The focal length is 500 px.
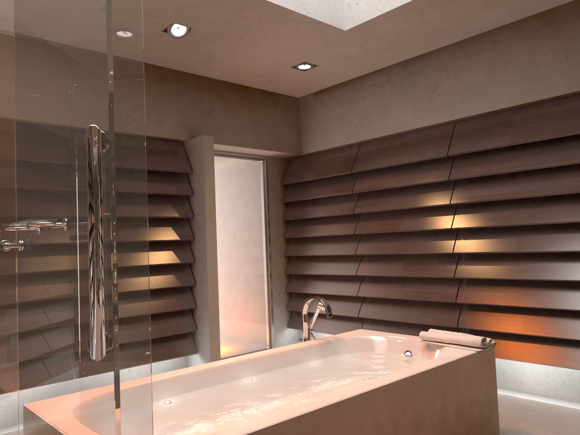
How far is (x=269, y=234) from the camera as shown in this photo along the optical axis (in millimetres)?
5216

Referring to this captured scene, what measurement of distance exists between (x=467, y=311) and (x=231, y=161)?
2583 millimetres

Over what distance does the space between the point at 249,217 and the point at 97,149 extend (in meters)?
4.24

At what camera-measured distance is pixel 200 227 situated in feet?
13.7

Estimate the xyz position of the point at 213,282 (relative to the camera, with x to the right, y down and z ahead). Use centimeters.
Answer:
(-63, 53, 412)

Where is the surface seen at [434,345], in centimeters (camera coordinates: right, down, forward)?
(79, 70, 275)

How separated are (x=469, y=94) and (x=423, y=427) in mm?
2647

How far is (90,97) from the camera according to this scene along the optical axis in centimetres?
93

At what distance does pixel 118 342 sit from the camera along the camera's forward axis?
918mm

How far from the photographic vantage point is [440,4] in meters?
3.08

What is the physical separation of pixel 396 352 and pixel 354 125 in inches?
95.8

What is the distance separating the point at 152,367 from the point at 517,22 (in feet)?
12.5

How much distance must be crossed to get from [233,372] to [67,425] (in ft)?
5.39

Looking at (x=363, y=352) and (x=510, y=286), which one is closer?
(x=363, y=352)

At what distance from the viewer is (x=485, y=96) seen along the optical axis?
377 centimetres

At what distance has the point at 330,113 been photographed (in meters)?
4.94

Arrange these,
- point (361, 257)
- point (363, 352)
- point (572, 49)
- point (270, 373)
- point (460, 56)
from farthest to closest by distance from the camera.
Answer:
point (361, 257), point (460, 56), point (572, 49), point (363, 352), point (270, 373)

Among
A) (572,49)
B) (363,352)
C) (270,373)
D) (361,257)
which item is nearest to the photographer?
(270,373)

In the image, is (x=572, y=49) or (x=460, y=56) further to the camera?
(x=460, y=56)

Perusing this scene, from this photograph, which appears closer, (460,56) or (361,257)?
(460,56)

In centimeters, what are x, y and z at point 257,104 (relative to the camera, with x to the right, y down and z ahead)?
(-31, -110, 489)

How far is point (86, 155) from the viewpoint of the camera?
2.79 ft

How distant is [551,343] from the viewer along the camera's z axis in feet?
11.2
